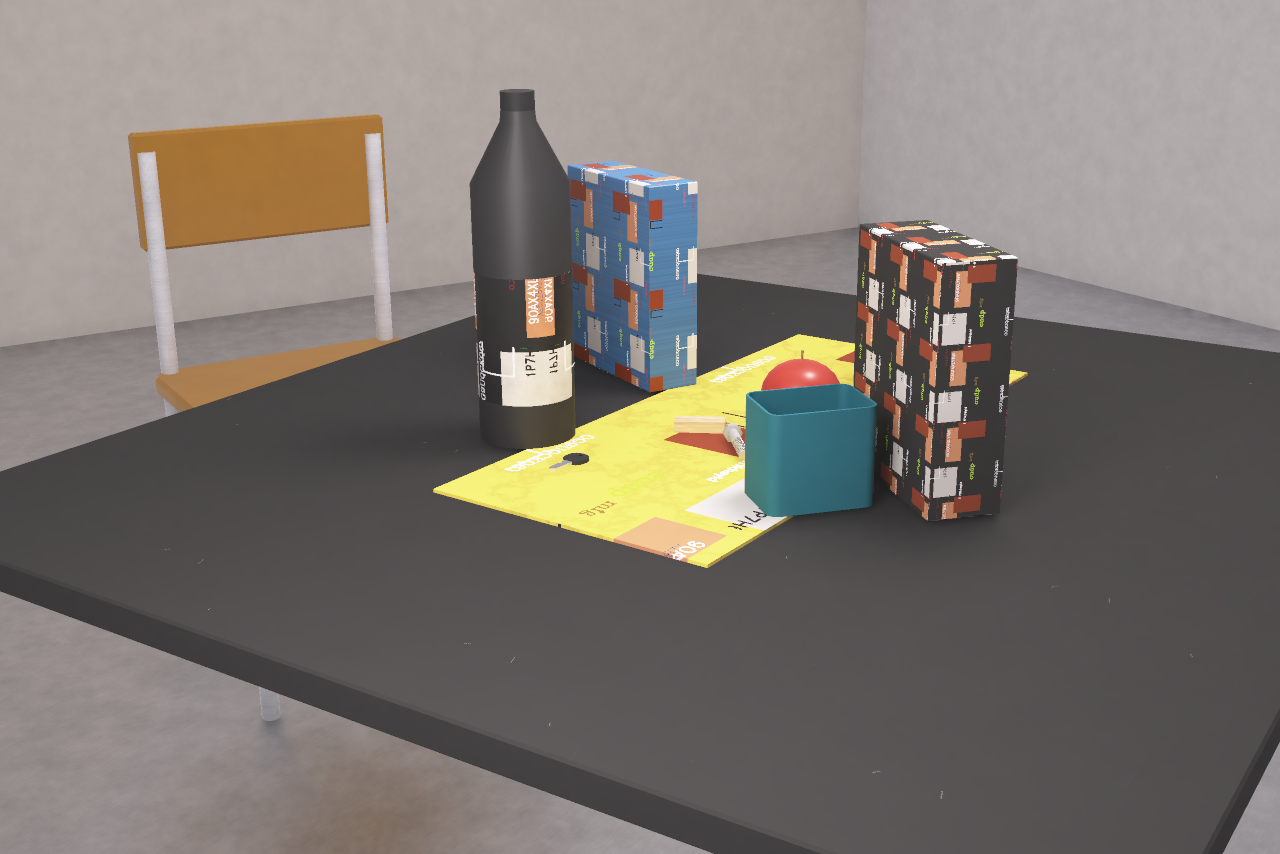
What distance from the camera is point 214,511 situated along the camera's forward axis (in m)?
1.236

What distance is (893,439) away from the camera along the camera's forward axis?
1.245 m

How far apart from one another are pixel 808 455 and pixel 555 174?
33.6cm

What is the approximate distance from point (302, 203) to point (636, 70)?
293.0cm

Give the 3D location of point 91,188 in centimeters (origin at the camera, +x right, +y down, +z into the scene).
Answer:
(-159.5, -69.3, 443.0)

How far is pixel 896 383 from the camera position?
1.229m

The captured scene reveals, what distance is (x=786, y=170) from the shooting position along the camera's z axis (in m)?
5.759

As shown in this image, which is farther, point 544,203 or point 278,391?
point 278,391

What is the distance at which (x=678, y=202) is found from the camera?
1.481 m

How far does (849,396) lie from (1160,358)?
54.9 cm

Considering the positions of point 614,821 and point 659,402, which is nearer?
point 659,402

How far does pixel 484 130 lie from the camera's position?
16.563 ft

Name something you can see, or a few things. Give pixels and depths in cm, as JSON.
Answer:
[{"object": "box", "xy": [635, 273], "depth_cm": 150.9}, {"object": "bottle", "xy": [523, 284], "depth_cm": 131.9}]

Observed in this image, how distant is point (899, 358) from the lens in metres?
1.219

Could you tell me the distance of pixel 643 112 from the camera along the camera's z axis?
535.7cm

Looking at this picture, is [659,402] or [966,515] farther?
[659,402]

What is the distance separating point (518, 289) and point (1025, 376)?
571 mm

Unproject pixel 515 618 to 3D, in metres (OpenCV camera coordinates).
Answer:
(-0.085, 0.131, 1.043)
